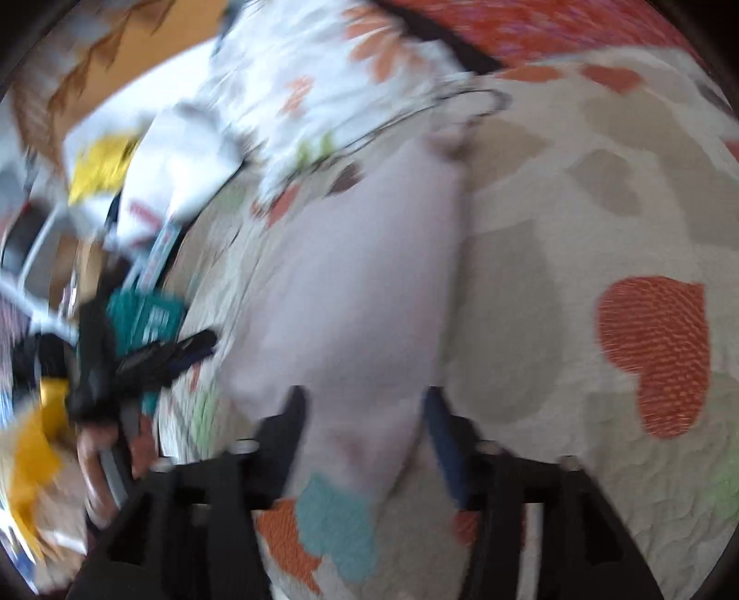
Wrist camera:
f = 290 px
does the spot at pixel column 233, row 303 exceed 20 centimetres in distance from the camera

yes

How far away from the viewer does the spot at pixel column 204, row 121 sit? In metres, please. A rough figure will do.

0.56 metres

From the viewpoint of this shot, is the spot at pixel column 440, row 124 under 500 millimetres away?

yes

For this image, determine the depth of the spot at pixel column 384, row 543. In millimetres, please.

134 millimetres

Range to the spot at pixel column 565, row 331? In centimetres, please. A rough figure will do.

13 centimetres

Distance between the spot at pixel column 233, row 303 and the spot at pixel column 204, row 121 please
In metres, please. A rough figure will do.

0.60 metres

